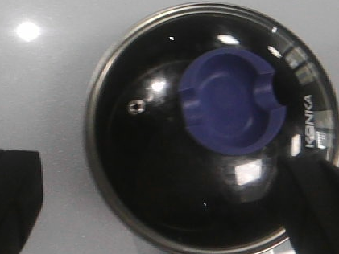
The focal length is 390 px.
From where the camera stands, is pixel (84, 65) or pixel (188, 21) closer?
pixel (188, 21)
What distance separates pixel (84, 65) from pixel (188, 21) in centimetres?
12.6 cm
Depth to pixel (93, 214), please. I need it in centimetres.
33.2 cm
